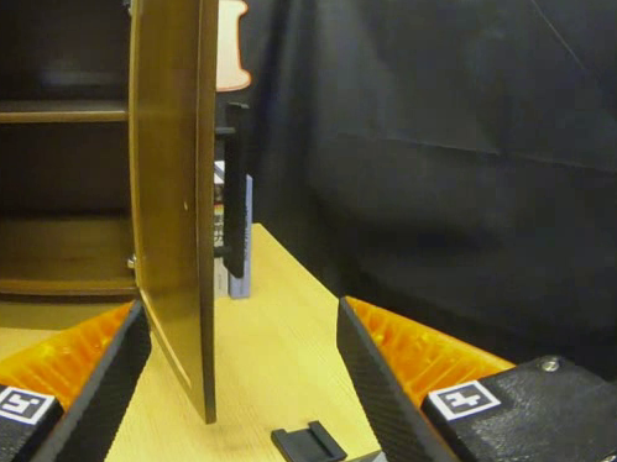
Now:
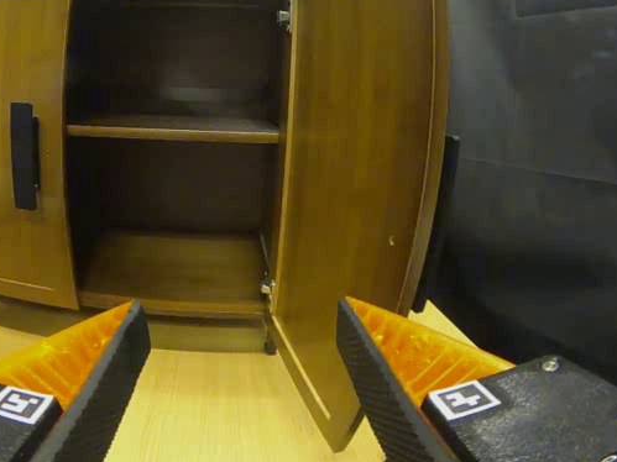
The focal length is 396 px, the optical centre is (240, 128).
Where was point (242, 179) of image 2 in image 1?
[113, 160]
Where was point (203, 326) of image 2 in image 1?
[81, 304]
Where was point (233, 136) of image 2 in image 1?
[79, 117]
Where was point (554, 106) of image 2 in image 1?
[422, 80]
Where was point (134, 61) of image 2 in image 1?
[2, 49]
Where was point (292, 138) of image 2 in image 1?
[133, 116]
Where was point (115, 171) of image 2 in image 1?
out of view
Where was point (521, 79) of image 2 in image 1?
[388, 55]
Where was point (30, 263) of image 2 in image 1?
out of view
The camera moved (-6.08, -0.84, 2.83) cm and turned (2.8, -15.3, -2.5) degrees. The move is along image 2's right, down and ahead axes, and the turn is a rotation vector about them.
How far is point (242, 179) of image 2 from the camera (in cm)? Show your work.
In image 1: (113, 160)
Lens distortion: too large to triangulate
Depth by eye ≈ 81.6 cm
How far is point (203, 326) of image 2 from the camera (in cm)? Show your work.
In image 1: (81, 304)
Lens distortion: too large to triangulate
Depth by eye ≈ 57.8 cm
